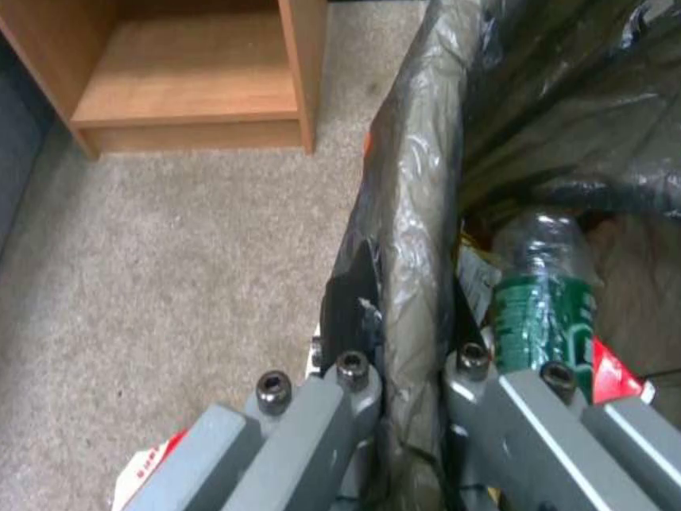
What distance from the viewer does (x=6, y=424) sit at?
489 mm

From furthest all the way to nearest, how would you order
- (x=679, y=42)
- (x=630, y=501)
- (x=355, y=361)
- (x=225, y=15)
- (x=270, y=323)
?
(x=225, y=15)
(x=270, y=323)
(x=679, y=42)
(x=355, y=361)
(x=630, y=501)

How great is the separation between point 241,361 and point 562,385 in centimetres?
45.9

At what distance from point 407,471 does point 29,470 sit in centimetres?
57.1

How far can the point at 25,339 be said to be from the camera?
1.771 ft

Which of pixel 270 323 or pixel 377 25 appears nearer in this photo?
pixel 270 323

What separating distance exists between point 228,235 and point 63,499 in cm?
32.1

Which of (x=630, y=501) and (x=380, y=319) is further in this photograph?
(x=380, y=319)

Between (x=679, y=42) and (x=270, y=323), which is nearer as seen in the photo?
(x=679, y=42)

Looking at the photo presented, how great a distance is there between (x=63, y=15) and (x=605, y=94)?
0.732 metres

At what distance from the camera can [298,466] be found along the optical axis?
0.070m

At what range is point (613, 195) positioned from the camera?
0.219m

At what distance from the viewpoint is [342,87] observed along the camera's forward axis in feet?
2.302

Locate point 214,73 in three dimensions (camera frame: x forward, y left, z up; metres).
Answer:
(0.642, 0.209, 0.225)

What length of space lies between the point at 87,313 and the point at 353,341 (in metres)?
0.577

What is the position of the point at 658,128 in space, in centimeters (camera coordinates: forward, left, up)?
(20.1, -16.3, 4.9)

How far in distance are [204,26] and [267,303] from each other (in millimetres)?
419

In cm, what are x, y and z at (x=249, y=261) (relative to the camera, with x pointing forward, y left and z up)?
(56.6, 13.2, -0.7)

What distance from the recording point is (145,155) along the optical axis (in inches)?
26.39

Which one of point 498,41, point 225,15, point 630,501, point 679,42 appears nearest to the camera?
point 630,501

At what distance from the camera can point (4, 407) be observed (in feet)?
1.640

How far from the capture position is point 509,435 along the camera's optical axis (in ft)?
0.269

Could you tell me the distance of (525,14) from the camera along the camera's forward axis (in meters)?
0.147
